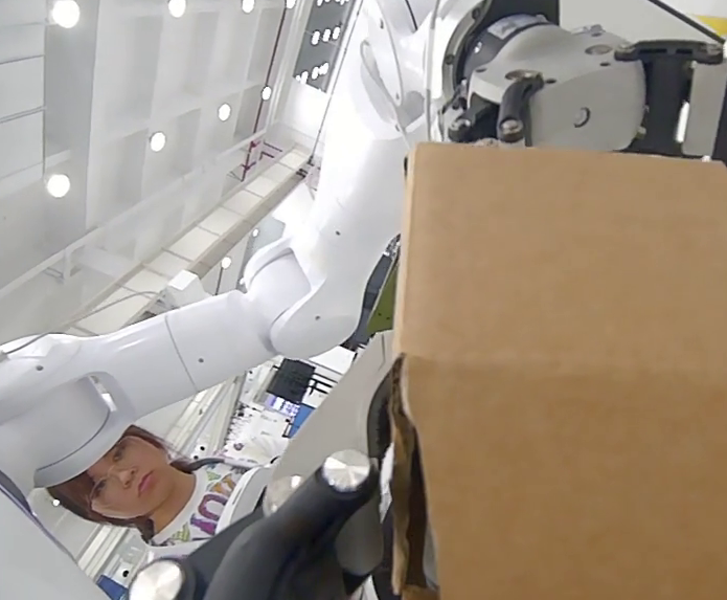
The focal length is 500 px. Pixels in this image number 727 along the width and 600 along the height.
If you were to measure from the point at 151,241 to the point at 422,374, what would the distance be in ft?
22.078

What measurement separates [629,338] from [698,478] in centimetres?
2.1

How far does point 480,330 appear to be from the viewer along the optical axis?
0.235 feet

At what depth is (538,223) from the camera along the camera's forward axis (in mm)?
94

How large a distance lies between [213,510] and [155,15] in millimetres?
5442

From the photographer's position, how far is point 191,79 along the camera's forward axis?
5991mm

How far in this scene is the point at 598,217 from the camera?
9.6 cm

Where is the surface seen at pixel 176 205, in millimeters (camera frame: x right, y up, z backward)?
(-2281, 1164, -6438)

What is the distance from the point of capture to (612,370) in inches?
2.56

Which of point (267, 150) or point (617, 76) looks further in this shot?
point (267, 150)

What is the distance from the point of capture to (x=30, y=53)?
4.398 meters

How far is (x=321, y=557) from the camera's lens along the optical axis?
2.98 inches

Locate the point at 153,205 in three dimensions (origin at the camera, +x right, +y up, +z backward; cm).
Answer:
(-243.9, 110.7, -614.7)

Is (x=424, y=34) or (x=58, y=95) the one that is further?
(x=58, y=95)

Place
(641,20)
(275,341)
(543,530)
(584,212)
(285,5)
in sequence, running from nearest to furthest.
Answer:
(543,530), (584,212), (275,341), (641,20), (285,5)

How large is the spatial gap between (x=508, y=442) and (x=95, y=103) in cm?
570.4

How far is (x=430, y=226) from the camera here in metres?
0.095

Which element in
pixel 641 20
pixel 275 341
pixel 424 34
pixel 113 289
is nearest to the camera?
pixel 424 34

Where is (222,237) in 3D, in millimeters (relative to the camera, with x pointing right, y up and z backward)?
(-1729, 787, -6416)

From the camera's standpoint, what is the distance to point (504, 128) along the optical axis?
201 millimetres

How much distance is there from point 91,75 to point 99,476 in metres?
4.886

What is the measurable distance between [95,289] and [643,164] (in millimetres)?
6421

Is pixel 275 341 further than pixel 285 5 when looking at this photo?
No
